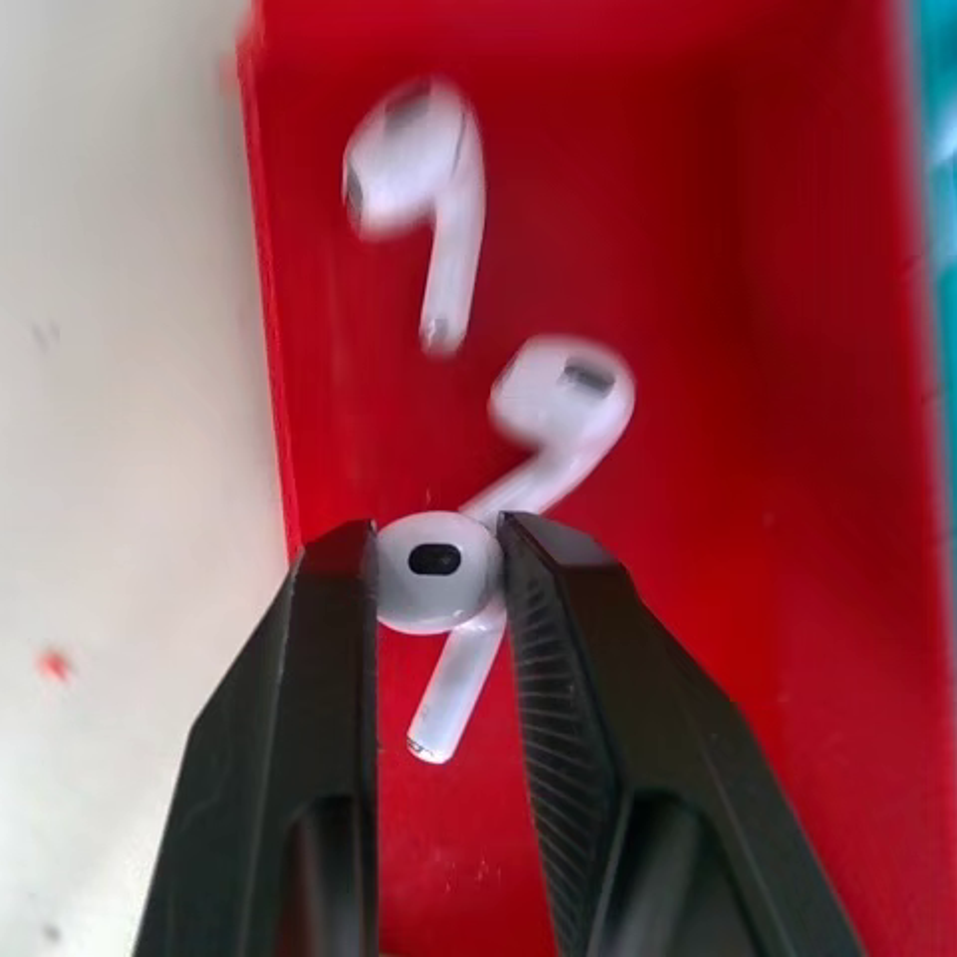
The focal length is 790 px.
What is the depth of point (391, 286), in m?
0.142
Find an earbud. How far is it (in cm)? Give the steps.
Position in the image: (413, 158)
Edge pixels: (351, 217), (483, 217)
Apparent size = 483 - 351 = 132 px
Real size ~ 2.3 cm
Depth = focal length * real size / apparent size = 790 * 2.3 / 132 = 13.8 cm
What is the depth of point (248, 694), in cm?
6.8
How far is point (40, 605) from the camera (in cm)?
14.0
